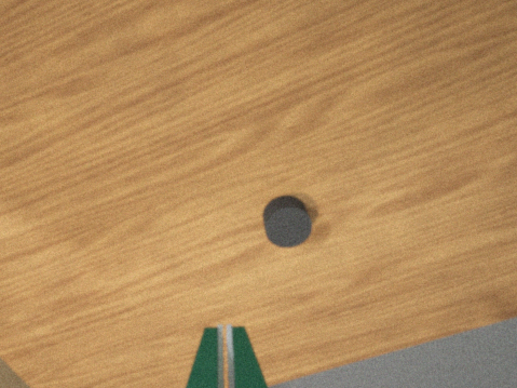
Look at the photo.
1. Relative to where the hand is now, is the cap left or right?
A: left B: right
B
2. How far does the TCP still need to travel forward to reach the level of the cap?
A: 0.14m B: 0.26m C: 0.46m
B
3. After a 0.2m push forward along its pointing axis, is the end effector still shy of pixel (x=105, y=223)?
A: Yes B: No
A
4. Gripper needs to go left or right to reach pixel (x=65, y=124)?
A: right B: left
B
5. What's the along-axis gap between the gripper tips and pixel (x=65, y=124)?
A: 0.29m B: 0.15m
A
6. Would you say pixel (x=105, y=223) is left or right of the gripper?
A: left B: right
A
